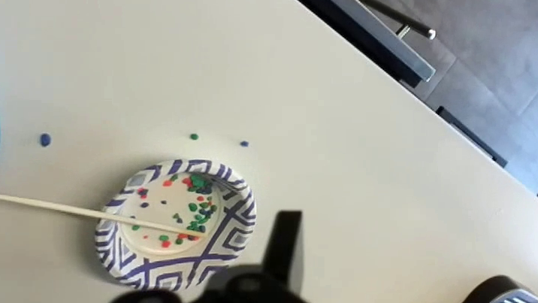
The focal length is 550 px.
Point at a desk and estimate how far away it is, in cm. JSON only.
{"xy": [349, 156], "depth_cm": 61.9}
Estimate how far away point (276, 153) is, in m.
0.57
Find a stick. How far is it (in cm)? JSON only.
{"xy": [64, 208], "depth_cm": 47.8}
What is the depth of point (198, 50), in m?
0.47
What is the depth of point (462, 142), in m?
0.70
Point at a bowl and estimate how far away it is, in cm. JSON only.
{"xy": [229, 230], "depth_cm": 56.6}
